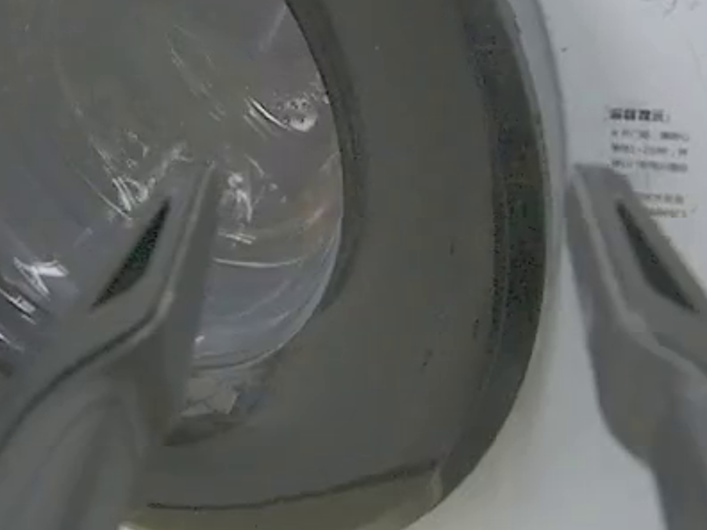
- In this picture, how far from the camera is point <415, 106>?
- 320 mm
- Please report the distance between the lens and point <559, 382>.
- 405 mm
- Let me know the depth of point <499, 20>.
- 289 mm
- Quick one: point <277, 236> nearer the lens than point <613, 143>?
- No
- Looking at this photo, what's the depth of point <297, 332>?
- 420 mm
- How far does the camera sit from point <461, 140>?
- 314 mm
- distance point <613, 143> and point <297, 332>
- 172 mm
